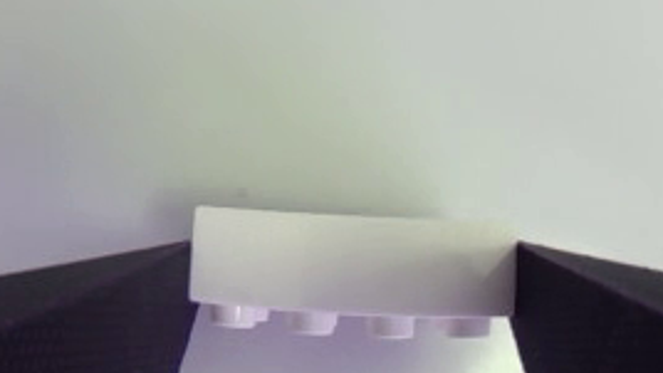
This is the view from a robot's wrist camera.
depth to point (x=298, y=142): 14.3 cm.
farther from camera (the long white brick located at (x=350, y=268) vs point (x=377, y=156)): Point (x=377, y=156).
point (x=23, y=3) vs point (x=607, y=270) nearer: Point (x=607, y=270).
point (x=439, y=206) camera range: 14.3 cm.
